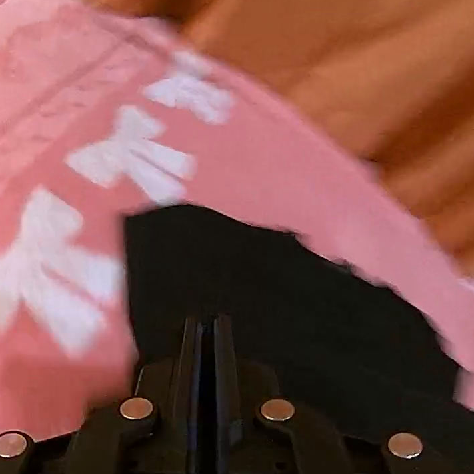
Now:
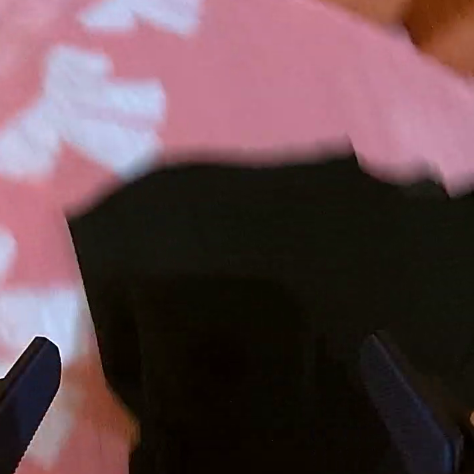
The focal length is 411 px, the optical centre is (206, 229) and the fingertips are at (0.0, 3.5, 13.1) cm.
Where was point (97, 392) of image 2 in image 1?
[119, 325]
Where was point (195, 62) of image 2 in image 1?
[218, 147]
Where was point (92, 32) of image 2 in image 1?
[153, 101]
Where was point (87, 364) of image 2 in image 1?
[116, 308]
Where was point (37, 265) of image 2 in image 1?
[96, 238]
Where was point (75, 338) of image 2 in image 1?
[113, 290]
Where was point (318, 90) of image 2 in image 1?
[292, 192]
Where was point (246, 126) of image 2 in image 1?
[240, 200]
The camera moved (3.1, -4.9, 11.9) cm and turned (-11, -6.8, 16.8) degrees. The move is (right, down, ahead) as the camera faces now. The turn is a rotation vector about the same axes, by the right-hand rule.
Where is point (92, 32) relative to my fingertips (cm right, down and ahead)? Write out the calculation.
Same point in image 1: (153, 101)
Lens distortion: too large to triangulate
Depth ≈ 28.4 cm
Right of the camera ≈ -8.9 cm
Down from the camera ≈ -15.3 cm
Offset = (right, down, depth) - fingertips = (-8.9, -15.3, 28.4) - (0.0, 3.5, 13.1) = (-8.9, -18.8, 15.3) cm
Between the fingers? no
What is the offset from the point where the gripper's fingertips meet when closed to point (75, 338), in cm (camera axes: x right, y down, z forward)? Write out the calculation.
Same point in image 1: (113, 290)
Lens distortion: large, but it mostly cancels out here
With the camera's turn undone = (113, 290) rotated by (11, 6.8, -16.8) degrees = (173, 228)
Disparity in y = 228 - 338 = -110 px
Pixels from centre = 228 - 229 = -1 px
Depth = (focal length * move down - pixels from centre * move ahead) / disparity = (411 * (-4.9) - (-1) * 11.9) / (-110) = (-2013.9 - (-11.9)) / (-110) = -2002 / (-110) = 18.2 cm
Right of the camera ≈ -6.2 cm
Down from the camera ≈ 5.1 cm
Offset = (right, down, depth) - fingertips = (-6.2, 5.1, 18.2) - (0.0, 3.5, 13.1) = (-6.2, 1.6, 5.1) cm
Between the fingers? no
